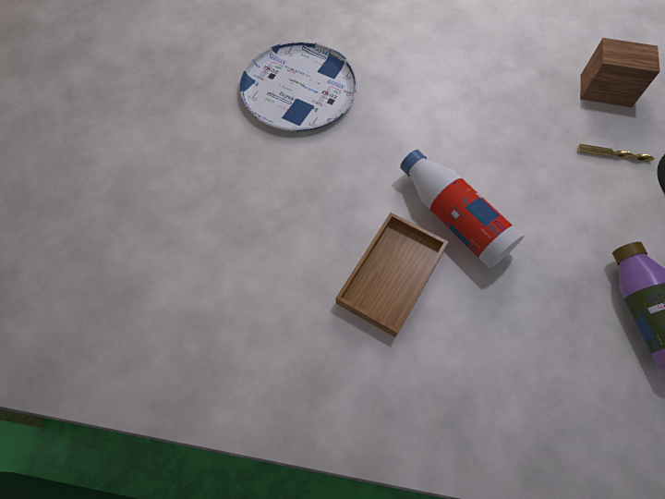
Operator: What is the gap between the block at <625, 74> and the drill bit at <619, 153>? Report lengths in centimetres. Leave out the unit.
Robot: 8
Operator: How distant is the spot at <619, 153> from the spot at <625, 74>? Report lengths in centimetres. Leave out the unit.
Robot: 10
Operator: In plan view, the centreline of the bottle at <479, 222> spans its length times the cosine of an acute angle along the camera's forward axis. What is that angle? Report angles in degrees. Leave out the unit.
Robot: 38
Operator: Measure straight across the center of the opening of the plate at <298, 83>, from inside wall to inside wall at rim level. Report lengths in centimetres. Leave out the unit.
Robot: 15
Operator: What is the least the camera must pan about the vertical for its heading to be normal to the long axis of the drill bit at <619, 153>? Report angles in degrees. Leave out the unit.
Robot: 11
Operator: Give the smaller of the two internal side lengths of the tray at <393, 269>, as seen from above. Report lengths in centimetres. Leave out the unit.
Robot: 6
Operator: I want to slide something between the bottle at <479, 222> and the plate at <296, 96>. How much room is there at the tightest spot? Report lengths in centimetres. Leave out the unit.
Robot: 11
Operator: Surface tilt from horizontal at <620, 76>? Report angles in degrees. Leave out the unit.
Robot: 90
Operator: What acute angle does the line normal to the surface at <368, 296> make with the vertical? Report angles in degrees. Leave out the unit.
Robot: 0
